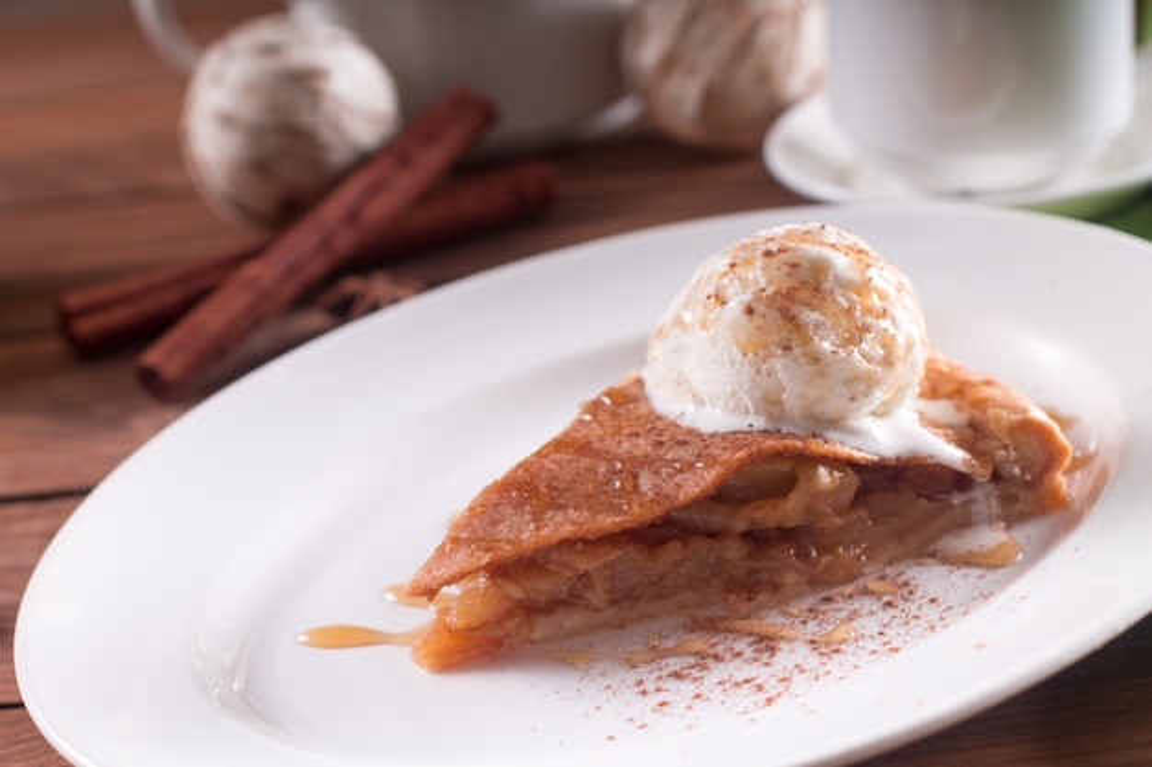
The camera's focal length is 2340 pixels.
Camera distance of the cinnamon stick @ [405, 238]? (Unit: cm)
About 59.5 centimeters

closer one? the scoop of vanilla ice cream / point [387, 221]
The scoop of vanilla ice cream

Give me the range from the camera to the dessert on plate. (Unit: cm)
About 41.1 centimeters

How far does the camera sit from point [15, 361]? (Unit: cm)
About 56.8 centimeters

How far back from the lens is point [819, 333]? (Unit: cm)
About 41.5 centimeters

